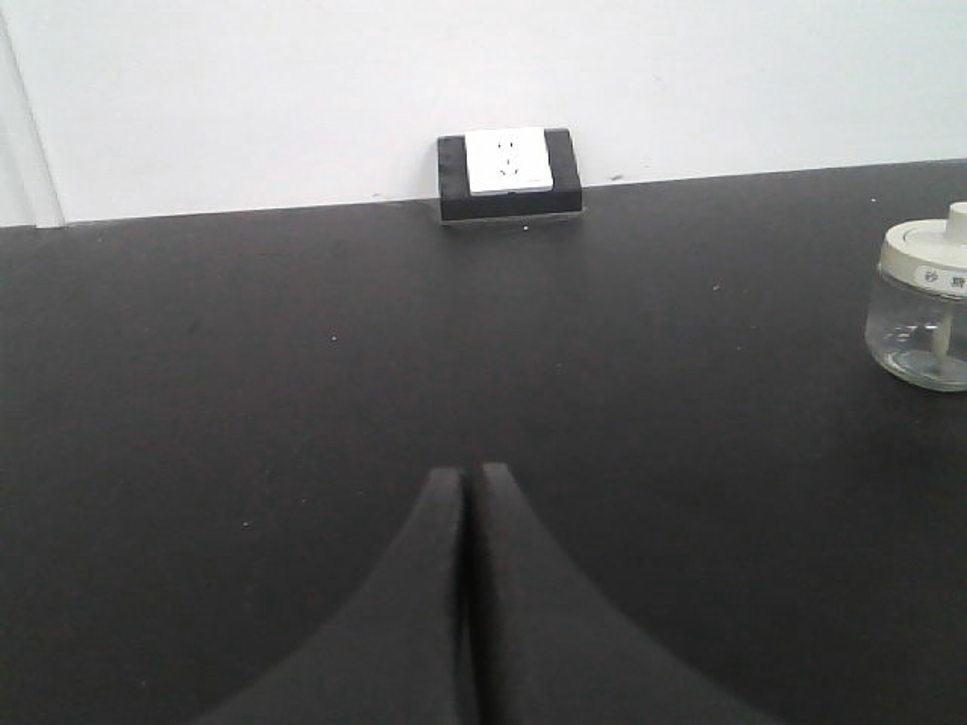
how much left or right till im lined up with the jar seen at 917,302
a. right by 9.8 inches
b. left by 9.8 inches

a. right by 9.8 inches

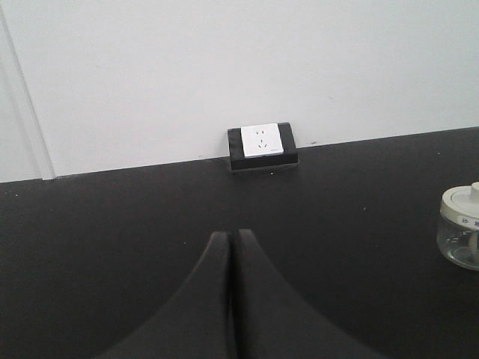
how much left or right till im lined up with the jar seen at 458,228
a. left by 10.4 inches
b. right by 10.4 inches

b. right by 10.4 inches

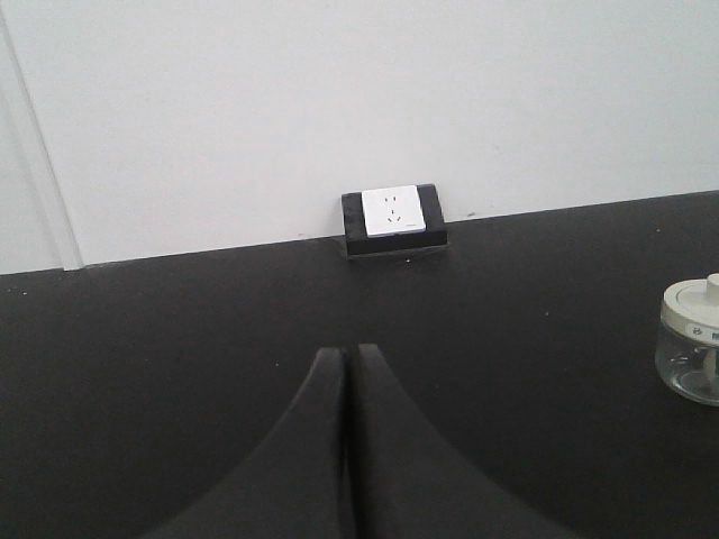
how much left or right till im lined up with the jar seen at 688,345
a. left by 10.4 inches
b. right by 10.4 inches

b. right by 10.4 inches

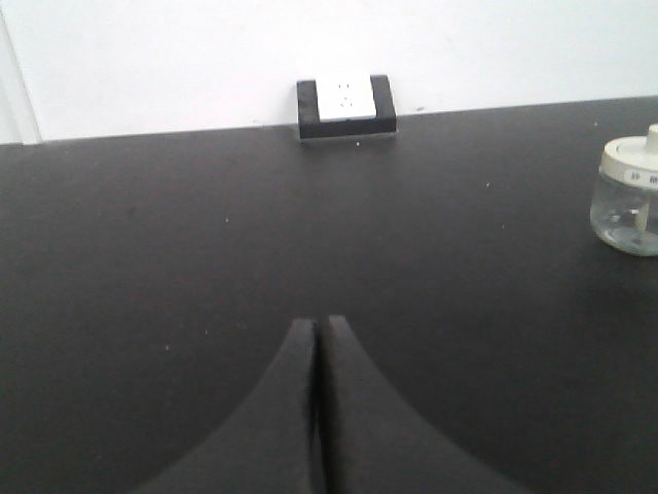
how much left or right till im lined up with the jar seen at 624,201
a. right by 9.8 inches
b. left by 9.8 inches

a. right by 9.8 inches

